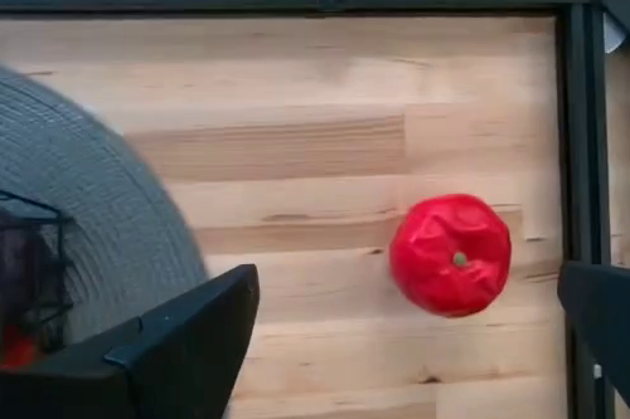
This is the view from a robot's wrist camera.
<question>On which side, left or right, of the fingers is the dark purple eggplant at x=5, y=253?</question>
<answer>Left.</answer>
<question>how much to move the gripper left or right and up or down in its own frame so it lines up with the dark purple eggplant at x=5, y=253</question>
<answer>Left: 0.223 m, down: 0.049 m.</answer>
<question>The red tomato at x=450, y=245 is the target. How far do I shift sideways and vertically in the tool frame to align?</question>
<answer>Right: 0.029 m, down: 0.037 m.</answer>
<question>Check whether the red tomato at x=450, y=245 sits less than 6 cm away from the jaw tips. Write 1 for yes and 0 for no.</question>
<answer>0</answer>
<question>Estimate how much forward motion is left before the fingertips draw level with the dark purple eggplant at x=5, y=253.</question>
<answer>0.112 m.</answer>
